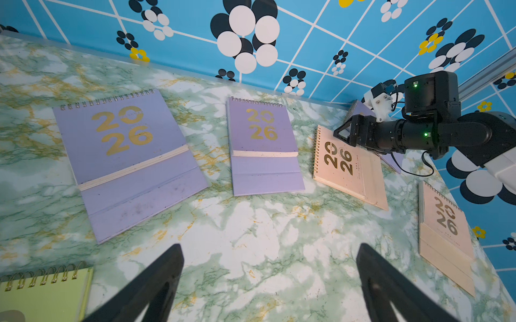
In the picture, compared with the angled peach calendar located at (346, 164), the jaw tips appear lower.
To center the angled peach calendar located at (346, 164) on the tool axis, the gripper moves 20.5 centimeters to the right and 15.0 centimeters down.
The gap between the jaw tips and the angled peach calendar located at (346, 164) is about 42.2 centimeters.
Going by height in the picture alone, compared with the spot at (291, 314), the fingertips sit higher.
